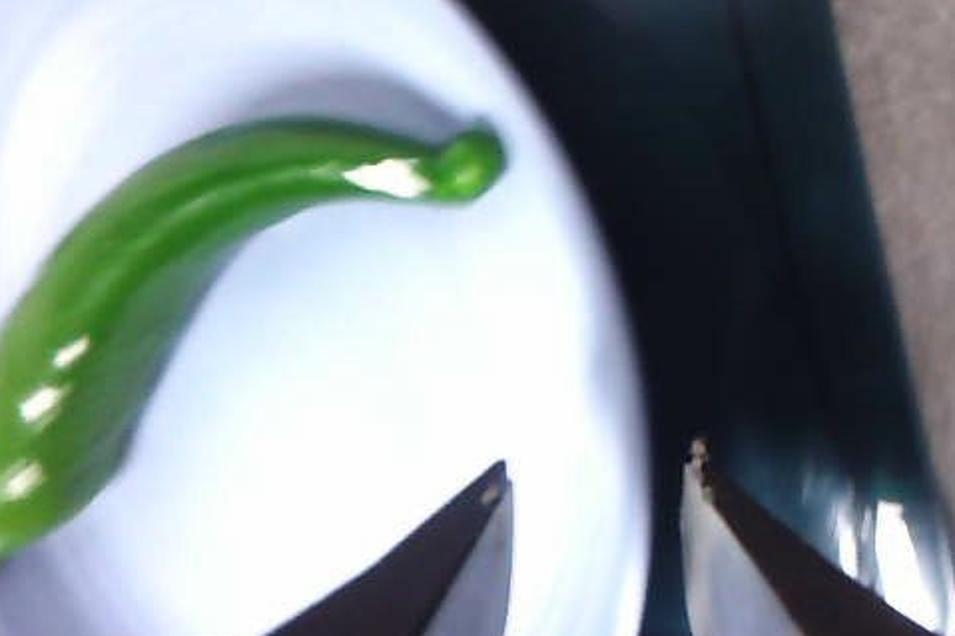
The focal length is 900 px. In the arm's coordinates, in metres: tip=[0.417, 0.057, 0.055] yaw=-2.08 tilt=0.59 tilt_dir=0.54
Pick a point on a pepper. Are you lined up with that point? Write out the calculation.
Pepper: at (208, 262)
Where the gripper would land: (640, 507)
Offset right in the image ≈ -0.096 m
Offset up in the image ≈ 0.033 m
Image right, in the arm's axes = (cos(yaw), sin(yaw)) = (cos(-2.08), sin(-2.08)) = (-0.487, -0.873)
Image up, in the arm's axes = (-sin(yaw), cos(yaw)) = (0.873, -0.487)
Move = offset right · image right + offset up · image up = -0.096 · (-0.487, -0.873) + 0.033 · (0.873, -0.487) = (0.076, 0.068) m
Goal = tip + move = (0.417, 0.057) + (0.076, 0.068) = (0.493, 0.125) m
Length of the move = √(0.076² + 0.068²) = 0.102 m
Lined up (within 0.02 m)? 0.102 ≥ 0.02, so no
